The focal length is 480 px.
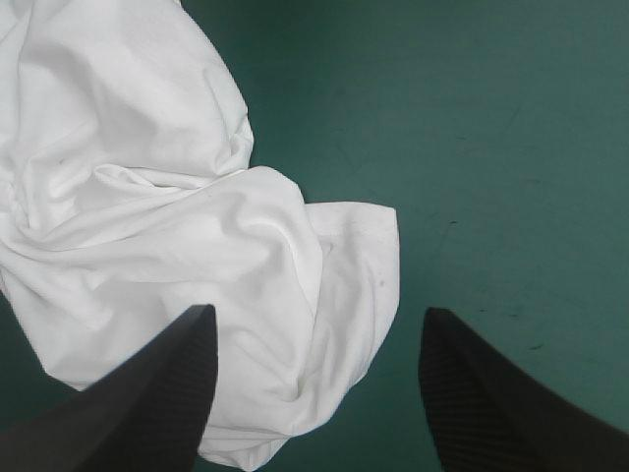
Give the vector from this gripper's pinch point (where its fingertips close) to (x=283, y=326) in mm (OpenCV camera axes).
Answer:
(-19, 36, 170)

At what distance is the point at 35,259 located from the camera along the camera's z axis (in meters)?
0.327

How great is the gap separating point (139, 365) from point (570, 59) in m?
0.320

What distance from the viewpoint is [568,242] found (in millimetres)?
303

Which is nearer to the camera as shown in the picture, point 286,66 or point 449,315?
point 449,315

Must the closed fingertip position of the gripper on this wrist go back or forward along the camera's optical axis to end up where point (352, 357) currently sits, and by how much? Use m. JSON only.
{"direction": "forward", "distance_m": 0.159}

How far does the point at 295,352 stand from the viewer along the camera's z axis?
0.286 m

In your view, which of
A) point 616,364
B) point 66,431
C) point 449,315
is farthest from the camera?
point 616,364

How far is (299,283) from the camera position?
31.3 cm

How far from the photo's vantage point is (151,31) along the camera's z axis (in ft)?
1.016

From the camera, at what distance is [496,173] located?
12.24 inches

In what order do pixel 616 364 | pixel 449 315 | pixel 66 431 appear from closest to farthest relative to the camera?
pixel 66 431, pixel 449 315, pixel 616 364

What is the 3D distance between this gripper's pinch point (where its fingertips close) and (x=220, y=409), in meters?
0.178

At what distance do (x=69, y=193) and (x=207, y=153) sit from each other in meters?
0.103

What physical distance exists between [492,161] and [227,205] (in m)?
0.174

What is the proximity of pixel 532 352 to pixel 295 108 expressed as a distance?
21.7 cm

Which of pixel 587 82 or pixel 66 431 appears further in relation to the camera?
pixel 587 82

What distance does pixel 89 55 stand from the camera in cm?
30.0

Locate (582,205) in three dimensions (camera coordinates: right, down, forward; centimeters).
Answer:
(16.7, -0.5, 30.4)

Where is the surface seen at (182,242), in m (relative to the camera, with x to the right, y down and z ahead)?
(-0.085, 0.019, 0.317)

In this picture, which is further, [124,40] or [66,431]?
[124,40]

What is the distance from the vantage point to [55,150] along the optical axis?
0.325 meters

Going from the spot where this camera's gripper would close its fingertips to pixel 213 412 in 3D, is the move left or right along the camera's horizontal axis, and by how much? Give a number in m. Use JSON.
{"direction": "left", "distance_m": 0.057}

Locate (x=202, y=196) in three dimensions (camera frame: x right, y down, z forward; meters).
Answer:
(-0.073, -0.011, 0.322)

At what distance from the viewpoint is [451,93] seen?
12.51 inches

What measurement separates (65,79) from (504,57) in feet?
0.931

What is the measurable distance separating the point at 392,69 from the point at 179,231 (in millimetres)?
177
